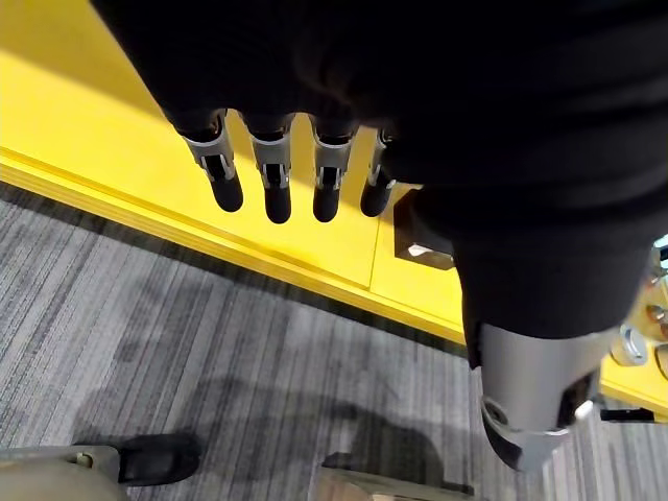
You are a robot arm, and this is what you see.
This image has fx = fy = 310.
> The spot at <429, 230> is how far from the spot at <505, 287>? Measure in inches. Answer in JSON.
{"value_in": 0.8}
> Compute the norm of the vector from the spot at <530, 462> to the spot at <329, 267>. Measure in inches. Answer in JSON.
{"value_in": 12.8}
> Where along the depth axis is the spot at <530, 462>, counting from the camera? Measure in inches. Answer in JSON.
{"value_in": 5.2}
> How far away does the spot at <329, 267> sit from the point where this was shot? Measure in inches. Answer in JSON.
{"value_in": 17.1}
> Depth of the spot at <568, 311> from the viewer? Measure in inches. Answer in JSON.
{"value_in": 2.7}
